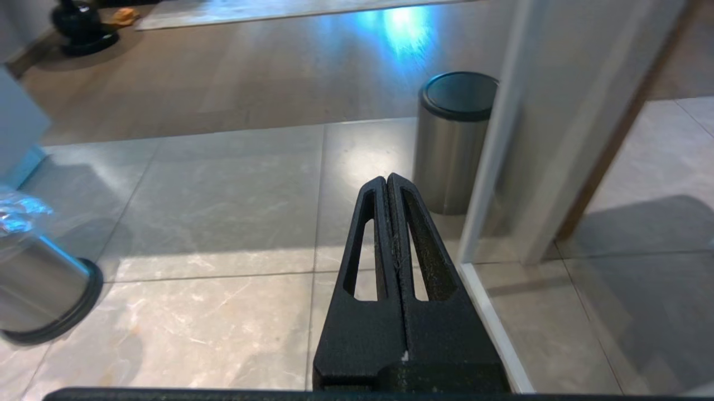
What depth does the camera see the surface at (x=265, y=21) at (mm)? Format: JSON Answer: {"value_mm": 1839}
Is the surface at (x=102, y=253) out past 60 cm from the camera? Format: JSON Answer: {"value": true}
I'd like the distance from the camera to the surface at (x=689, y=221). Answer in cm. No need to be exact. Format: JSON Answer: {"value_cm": 89}
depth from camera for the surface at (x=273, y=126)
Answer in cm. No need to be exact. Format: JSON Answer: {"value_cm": 126}
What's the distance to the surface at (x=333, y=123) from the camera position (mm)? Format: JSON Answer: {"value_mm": 1243}
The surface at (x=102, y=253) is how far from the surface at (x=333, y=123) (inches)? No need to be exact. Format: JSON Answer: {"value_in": 31}
